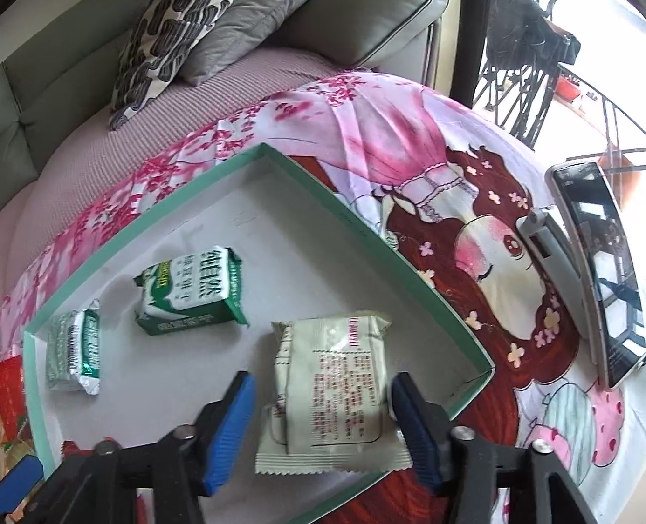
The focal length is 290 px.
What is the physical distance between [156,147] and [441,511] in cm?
46.1

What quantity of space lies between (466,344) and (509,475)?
0.077 m

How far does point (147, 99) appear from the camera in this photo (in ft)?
1.193

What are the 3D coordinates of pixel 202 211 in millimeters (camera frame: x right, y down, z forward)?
(-100, -45, 225)

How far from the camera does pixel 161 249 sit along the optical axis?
20.8cm

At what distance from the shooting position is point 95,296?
19.2cm

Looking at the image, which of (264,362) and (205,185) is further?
(205,185)

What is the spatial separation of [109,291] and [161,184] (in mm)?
126

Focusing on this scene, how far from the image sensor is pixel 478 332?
0.148 m

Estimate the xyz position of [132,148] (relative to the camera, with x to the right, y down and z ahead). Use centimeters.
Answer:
(-26.9, -17.4, 32.3)

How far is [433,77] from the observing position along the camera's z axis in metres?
0.518

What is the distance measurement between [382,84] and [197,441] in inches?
16.08

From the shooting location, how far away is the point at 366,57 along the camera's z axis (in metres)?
0.382

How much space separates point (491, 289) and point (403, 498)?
0.135 m

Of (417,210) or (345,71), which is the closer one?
(417,210)

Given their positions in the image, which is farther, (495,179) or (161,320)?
(495,179)

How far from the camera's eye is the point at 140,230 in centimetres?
19.8

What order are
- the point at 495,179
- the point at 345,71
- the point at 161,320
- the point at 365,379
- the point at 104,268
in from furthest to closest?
the point at 345,71 → the point at 495,179 → the point at 104,268 → the point at 161,320 → the point at 365,379

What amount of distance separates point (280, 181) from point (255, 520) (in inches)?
9.19

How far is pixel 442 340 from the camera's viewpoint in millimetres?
138

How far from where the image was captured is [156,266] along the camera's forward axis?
16.5 cm

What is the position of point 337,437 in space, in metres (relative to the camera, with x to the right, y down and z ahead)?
(0.006, 0.070, 0.099)

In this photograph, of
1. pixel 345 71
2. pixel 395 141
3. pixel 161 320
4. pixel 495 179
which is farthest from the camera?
pixel 345 71
